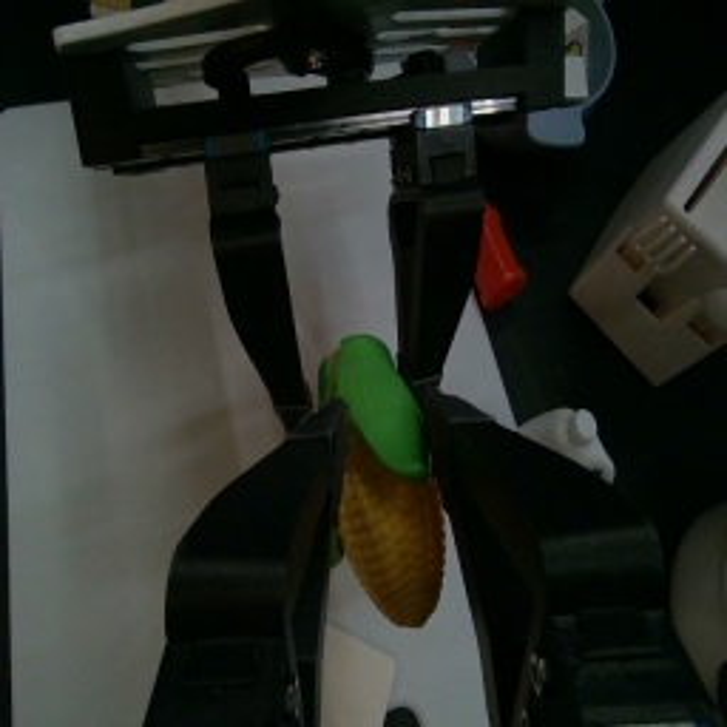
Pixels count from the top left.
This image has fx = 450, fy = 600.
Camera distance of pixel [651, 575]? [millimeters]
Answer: 70 mm
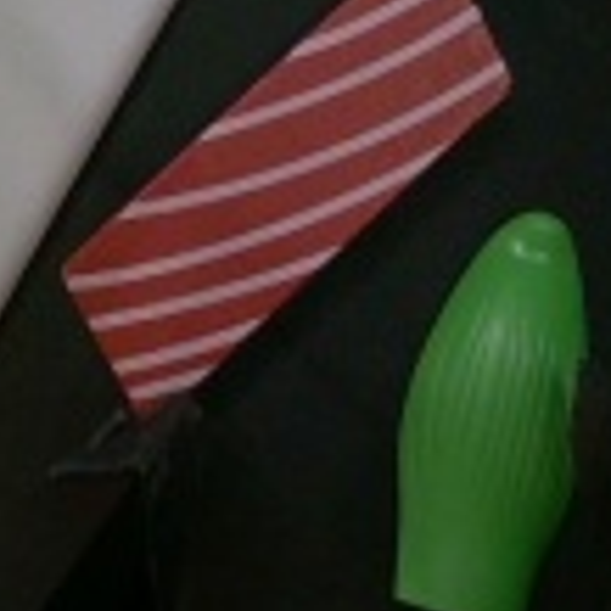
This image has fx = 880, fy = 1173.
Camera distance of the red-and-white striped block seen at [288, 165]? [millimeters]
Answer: 153 mm
